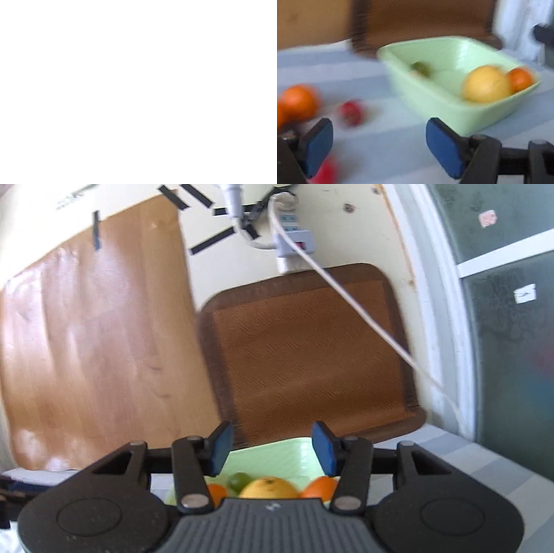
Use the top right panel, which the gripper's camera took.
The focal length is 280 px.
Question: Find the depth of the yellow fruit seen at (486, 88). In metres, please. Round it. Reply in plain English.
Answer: The distance from the camera to the yellow fruit seen at (486, 88) is 0.30 metres.

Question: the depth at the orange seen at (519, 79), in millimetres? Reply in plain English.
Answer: Along the camera's viewing axis, the orange seen at (519, 79) is 324 millimetres out.

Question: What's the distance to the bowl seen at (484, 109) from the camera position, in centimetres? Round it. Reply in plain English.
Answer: The estimated depth of the bowl seen at (484, 109) from the camera is 25 centimetres.

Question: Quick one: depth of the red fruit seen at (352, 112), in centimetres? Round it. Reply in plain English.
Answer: Looking through the camera, the red fruit seen at (352, 112) is about 28 centimetres away.

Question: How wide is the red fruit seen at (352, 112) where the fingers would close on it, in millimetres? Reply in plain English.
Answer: A gripper closing on the red fruit seen at (352, 112) needs an opening of about 24 millimetres.

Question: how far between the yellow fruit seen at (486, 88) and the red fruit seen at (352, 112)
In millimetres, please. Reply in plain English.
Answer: The yellow fruit seen at (486, 88) and the red fruit seen at (352, 112) are 156 millimetres apart.

